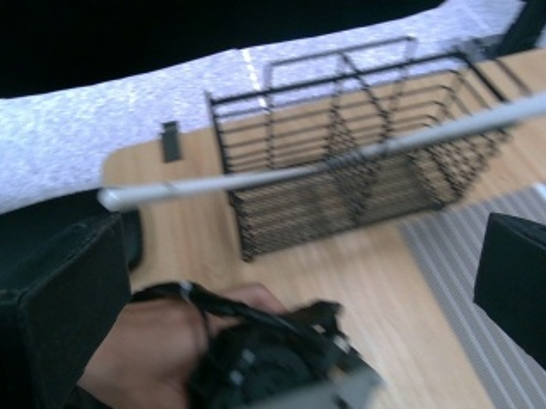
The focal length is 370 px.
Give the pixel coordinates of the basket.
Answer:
(359, 171)

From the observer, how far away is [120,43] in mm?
1050

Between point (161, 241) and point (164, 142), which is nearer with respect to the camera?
point (161, 241)

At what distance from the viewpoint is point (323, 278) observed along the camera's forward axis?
32.7 centimetres

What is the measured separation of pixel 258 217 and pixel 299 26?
1.04 meters

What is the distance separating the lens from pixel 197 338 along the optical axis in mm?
211

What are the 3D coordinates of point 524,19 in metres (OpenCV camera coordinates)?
(0.851, -0.627, 1.256)

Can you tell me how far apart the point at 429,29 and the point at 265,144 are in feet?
4.87

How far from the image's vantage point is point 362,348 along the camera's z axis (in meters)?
0.29

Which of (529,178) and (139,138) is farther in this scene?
(139,138)

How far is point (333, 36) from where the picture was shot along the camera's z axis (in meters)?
1.54

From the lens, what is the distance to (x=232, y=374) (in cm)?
17.8

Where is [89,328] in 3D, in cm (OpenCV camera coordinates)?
(-3.6, 2.4, 7.2)

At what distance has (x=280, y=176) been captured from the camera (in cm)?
23.5

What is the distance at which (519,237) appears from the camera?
0.07m

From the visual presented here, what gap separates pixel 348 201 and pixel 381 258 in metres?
0.06

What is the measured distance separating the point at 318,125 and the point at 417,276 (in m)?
0.20

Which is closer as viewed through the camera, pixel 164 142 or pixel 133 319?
pixel 133 319
